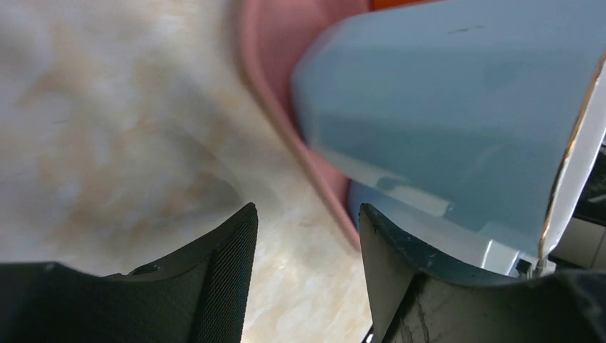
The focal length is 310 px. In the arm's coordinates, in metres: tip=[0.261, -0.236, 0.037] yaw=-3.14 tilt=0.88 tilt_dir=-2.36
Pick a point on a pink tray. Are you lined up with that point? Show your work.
Pink tray: pixel (283, 24)
Going straight down, the gripper lands at: (277, 196)
Gap right in the picture ≈ 0.000 m
Gap up in the picture ≈ 0.085 m
Picture right, in the arm's axes = (cos(yaw), sin(yaw)) = (cos(-3.14), sin(-3.14)) = (-1.000, -0.002)
Picture up, in the arm's axes = (-sin(yaw), cos(yaw)) = (0.002, -1.000)
Move = gap right × picture right + gap up × picture up = 0.000 × (-1.000, -0.002) + 0.085 × (0.002, -1.000) = (0.000, -0.085) m
New position = tip + move = (0.261, -0.236) + (0.000, -0.085) = (0.261, -0.321) m
Length of the move = √(0.000² + (-0.085)²) = 0.085 m
Lined up (within 0.02 m)? 0.085 ≥ 0.02, so no
